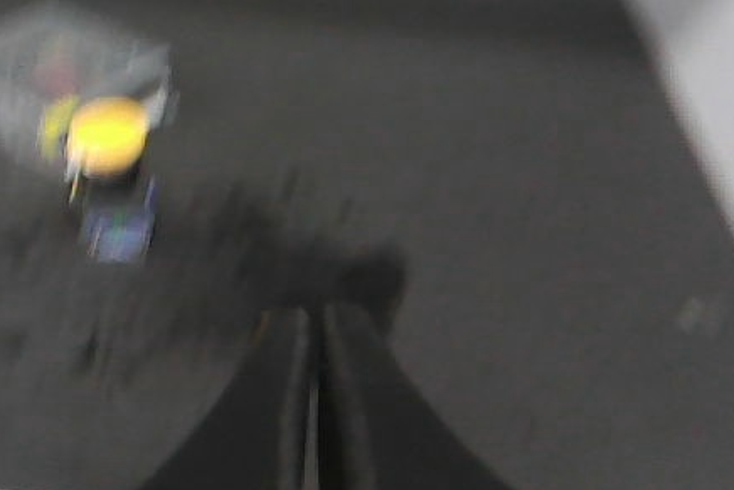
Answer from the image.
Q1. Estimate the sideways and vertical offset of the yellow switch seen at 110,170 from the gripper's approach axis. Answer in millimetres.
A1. Move the gripper 99mm to the left and 84mm down.

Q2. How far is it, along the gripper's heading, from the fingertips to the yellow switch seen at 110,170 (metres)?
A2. That'd be 0.286m.

